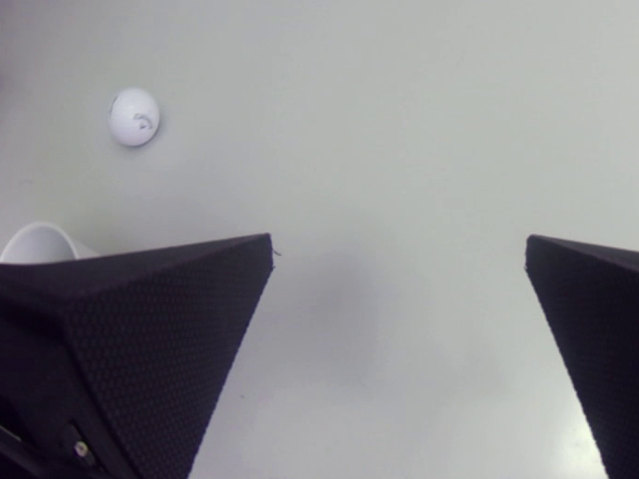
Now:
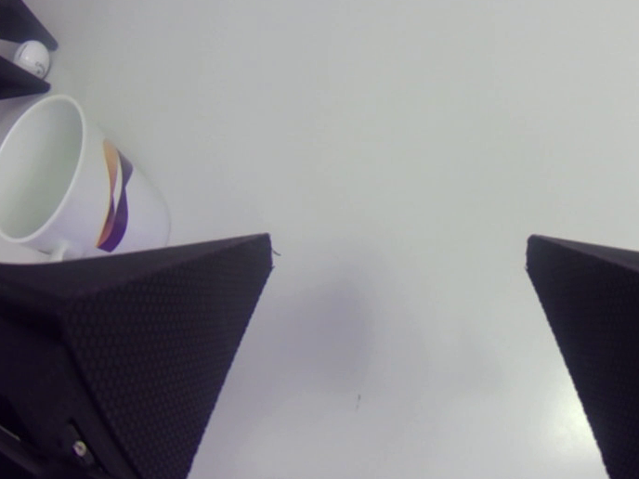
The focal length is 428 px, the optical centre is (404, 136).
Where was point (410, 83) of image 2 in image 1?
[445, 187]
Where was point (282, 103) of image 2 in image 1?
[303, 206]
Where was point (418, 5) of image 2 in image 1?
[453, 85]
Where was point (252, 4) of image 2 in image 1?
[265, 74]
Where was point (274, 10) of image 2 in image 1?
[290, 84]
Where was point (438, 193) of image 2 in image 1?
[474, 319]
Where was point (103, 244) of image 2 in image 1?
hidden
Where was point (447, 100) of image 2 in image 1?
[485, 210]
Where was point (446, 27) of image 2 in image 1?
[485, 116]
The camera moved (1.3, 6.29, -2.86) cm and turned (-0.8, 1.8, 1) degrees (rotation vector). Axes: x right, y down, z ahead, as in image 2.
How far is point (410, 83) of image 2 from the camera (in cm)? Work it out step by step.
In image 1: (445, 187)
Lens distortion: small
Corrected for the turn = (445, 187) rotated by (0.8, -1.8, -1) degrees = (432, 180)
Shift in y = 180 - 83 = 97 px
Pixels from centre = 180 - 136 = 44 px
Depth = (focal length × move down - pixels from centre × move ahead) / shift = (428 × 6.29 - 44 × (-2.86)) / 97 = (2692.12 - (-125.84)) / 97 = 2817.96 / 97 = 29.1 cm
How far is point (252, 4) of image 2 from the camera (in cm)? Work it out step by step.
In image 1: (265, 74)
Lens distortion: too large to triangulate
Depth ≈ 33.3 cm
